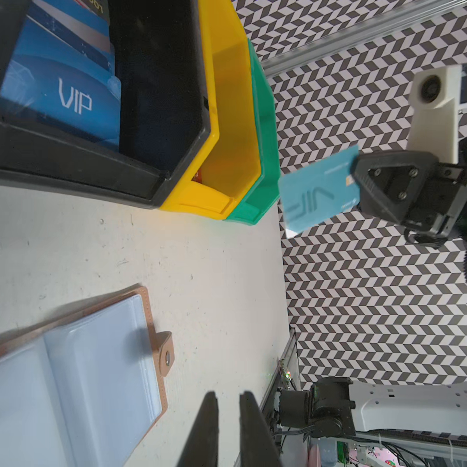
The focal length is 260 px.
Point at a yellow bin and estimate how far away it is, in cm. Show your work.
Pixel: (194, 200)
Edges: (205, 216), (241, 24)
Size in pixels = √((241 - 205)² + (216 - 24)²) = 195 px
Physical size ≈ 19.2 cm
Depth = focal length · physical size / size in pixels = 260 · 19.2 / 195 = 25.6 cm
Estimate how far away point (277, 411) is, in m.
0.53
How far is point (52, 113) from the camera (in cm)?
14.2
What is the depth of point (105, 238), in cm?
19.1
